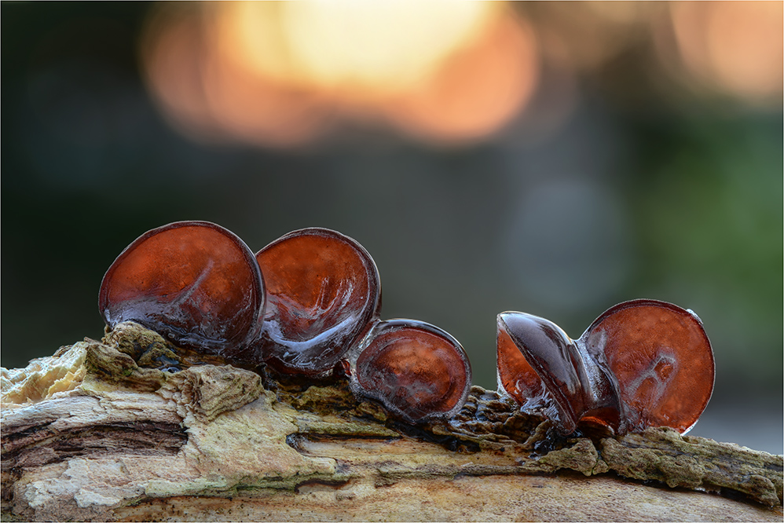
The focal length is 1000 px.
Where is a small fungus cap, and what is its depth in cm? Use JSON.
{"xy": [186, 286], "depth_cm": 18.6}
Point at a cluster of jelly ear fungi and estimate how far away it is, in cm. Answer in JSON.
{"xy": [400, 358], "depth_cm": 18.6}
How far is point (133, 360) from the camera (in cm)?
18.1
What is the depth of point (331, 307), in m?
0.193
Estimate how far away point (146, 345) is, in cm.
18.3
